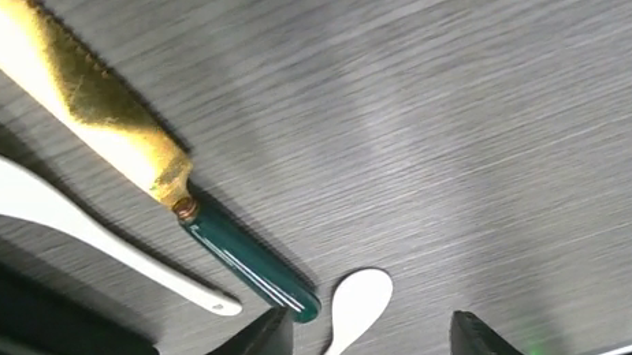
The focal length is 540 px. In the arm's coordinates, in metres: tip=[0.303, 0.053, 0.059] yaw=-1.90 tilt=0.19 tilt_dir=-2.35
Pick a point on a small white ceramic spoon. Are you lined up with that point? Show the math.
Small white ceramic spoon: pixel (363, 295)
Going straight down, the gripper lands at: (347, 195)
Offset right in the image ≈ 0.004 m
Offset up in the image ≈ -0.065 m
Image right, in the arm's axes = (cos(yaw), sin(yaw)) = (cos(-1.90), sin(-1.90)) = (-0.323, -0.946)
Image up, in the arm's axes = (-sin(yaw), cos(yaw)) = (0.946, -0.323)
Move = offset right * image right + offset up * image up = 0.004 * (-0.323, -0.946) + (-0.065) * (0.946, -0.323) = (-0.063, 0.017) m
New position = tip + move = (0.303, 0.053) + (-0.063, 0.017) = (0.240, 0.070) m
Distance to move = sqrt((-0.063)^2 + 0.017^2) = 0.065 m
Lined up (within 0.02 m)? 0.065 >= 0.02, so no
